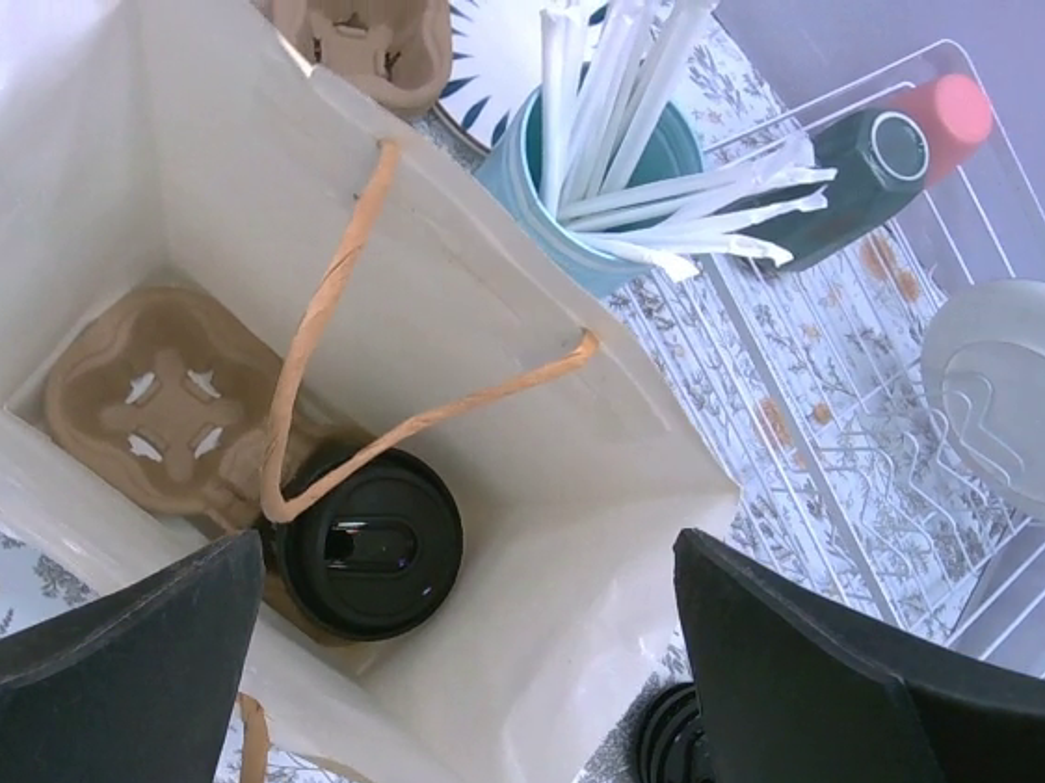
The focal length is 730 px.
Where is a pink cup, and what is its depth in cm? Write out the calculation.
Pixel: (949, 106)
Endpoints: (930, 83), (966, 160)
Size in pixels = √((966 − 930)² + (160 − 83)²) = 85 px
True size ≈ 5.9 cm
Distance = focal length × true size / size in pixels = 730 × 5.9 / 85 = 50.7 cm
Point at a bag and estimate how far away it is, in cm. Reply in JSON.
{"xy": [86, 149], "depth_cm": 21.3}
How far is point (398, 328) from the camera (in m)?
0.271
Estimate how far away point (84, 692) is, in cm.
8.1
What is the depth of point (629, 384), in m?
0.214
